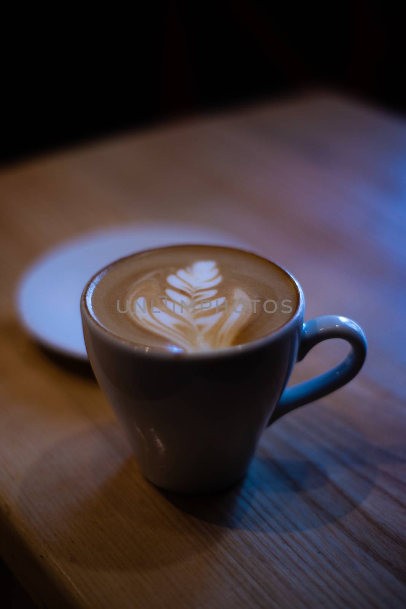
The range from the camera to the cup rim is 12.8 inches.
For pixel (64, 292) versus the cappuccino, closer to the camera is the cappuccino.
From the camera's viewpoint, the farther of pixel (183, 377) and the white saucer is the white saucer.
